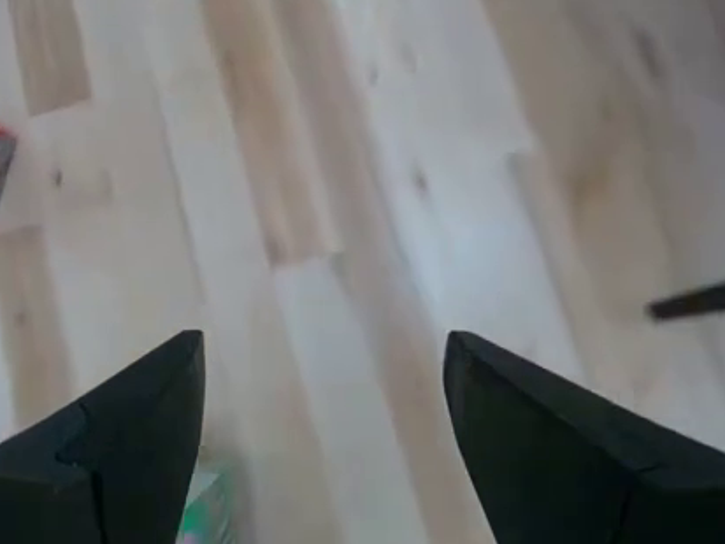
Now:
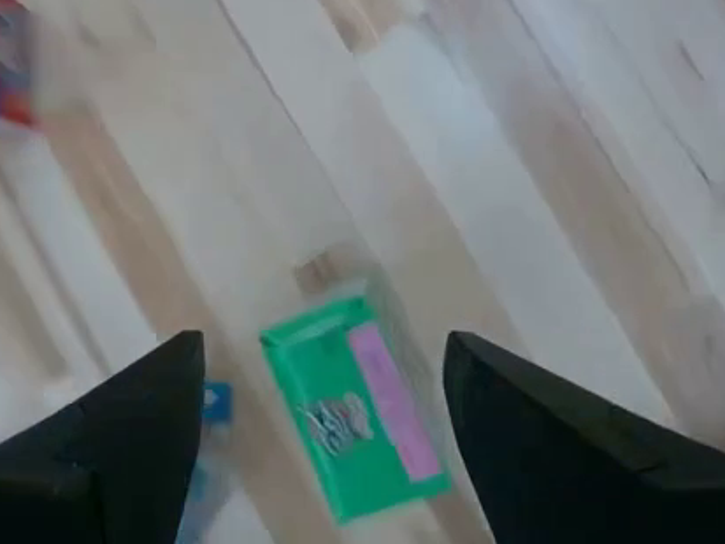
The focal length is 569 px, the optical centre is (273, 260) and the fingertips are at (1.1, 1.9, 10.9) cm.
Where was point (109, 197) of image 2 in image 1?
[27, 317]
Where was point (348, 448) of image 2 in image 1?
out of view
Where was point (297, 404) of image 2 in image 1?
out of view
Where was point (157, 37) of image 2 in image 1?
[116, 199]
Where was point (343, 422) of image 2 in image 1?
out of view
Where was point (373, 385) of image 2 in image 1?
out of view
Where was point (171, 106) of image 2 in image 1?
[108, 259]
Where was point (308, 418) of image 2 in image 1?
out of view
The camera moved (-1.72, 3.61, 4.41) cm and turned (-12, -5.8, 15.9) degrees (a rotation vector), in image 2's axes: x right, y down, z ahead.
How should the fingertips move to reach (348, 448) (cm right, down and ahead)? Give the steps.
Match in image 1: out of view, so can't triangulate
Depth ≈ 18.7 cm
Right of the camera = (x − centre x) × depth ÷ focal length = (348 − 273) × 18.7 ÷ 569 = 2.5 cm
Down from the camera = (y − centre y) × depth ÷ focal length = (448 − 260) × 18.7 ÷ 569 = 6.2 cm
From the fingertips = (right, down, depth) − fingertips = (2.5, 6.2, 18.7) − (1.1, 1.9, 10.9) = (1.4, 4.3, 7.8) cm
Would the fingertips close on that exact spot? no
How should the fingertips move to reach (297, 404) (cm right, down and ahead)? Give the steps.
Match in image 1: out of view, so can't triangulate
Depth ≈ 19.1 cm
Right of the camera = (x − centre x) × depth ÷ focal length = (297 − 273) × 19.1 ÷ 569 = 0.8 cm
Down from the camera = (y − centre y) × depth ÷ focal length = (404 − 260) × 19.1 ÷ 569 = 4.8 cm
From the fingertips = (right, down, depth) − fingertips = (0.8, 4.8, 19.1) − (1.1, 1.9, 10.9) = (-0.3, 2.9, 8.2) cm
Would the fingertips close on that exact spot? no
